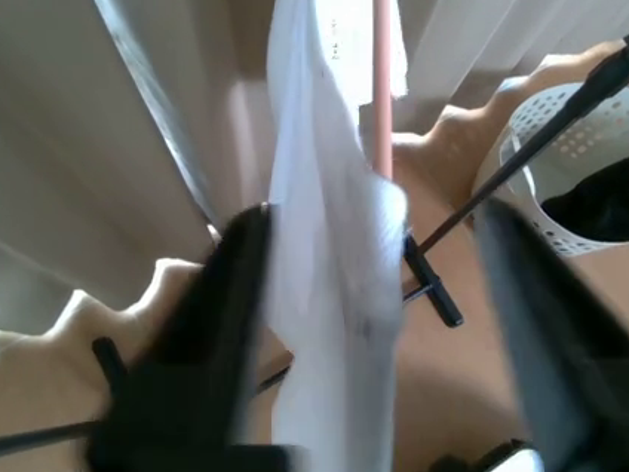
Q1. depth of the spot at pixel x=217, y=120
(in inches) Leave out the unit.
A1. 26.2

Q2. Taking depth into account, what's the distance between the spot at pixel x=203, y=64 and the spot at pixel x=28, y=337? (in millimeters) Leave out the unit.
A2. 922

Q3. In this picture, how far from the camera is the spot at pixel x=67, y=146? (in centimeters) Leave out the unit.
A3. 60.6

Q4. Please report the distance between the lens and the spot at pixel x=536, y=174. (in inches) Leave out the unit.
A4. 51.5

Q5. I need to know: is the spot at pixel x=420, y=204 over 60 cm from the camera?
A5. yes

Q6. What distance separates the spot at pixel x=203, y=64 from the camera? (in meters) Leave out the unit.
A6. 0.536

